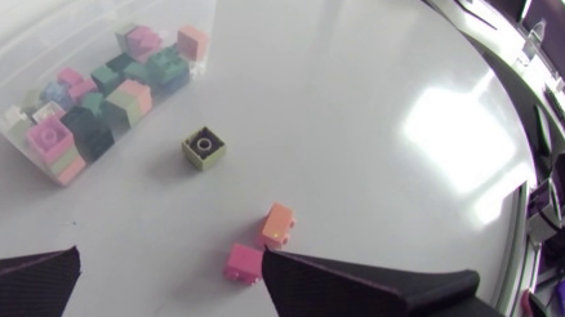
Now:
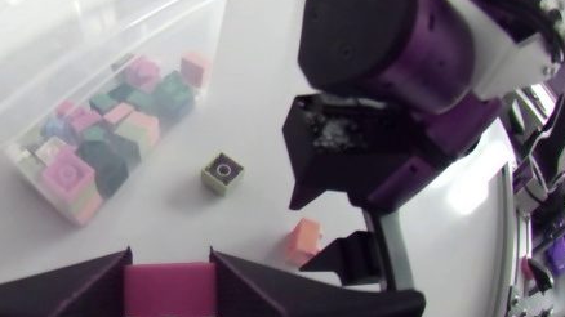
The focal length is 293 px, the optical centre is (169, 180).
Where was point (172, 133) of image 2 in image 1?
[165, 104]
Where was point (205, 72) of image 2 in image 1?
[201, 46]
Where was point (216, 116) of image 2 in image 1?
[211, 91]
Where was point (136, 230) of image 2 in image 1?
[112, 195]
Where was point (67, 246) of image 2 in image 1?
[50, 204]
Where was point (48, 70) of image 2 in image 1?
[13, 44]
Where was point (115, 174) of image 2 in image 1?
[99, 139]
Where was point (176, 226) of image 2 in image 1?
[151, 194]
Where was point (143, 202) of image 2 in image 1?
[124, 169]
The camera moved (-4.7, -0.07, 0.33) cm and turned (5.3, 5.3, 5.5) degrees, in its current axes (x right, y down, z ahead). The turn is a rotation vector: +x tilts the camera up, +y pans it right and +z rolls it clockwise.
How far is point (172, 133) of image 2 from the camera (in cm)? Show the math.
Match in image 1: (165, 104)
Lens distortion: small
Corrected for the turn = (165, 104) rotated by (-5.3, -5.3, -5.5) degrees = (132, 134)
Parallax in x = 132 - 172 = -40 px
Pixels from centre = 132 - 169 = -37 px
Depth = (focal length · move right - pixels from centre · move ahead) / parallax = (293 · (-4.7) - (-37) · 0.33) / (-40) = (-1377.1 - (-12.21)) / (-40) = -1364.89 / (-40) = 34.1 cm
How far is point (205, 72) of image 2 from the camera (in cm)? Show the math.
Match in image 1: (201, 46)
Lens distortion: too large to triangulate
Estimated depth ≈ 31.7 cm
